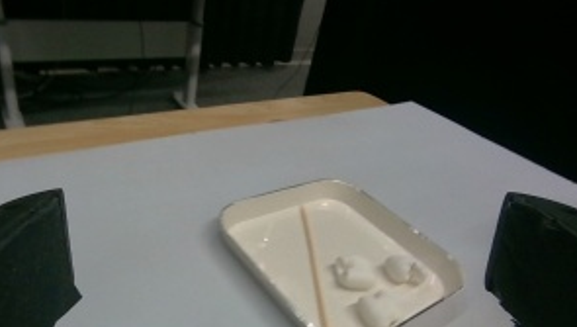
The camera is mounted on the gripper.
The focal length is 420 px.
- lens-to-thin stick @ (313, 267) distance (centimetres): 32
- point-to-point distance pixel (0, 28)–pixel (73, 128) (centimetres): 126
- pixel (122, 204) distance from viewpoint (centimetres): 33
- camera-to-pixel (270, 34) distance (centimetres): 272
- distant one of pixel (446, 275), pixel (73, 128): pixel (73, 128)
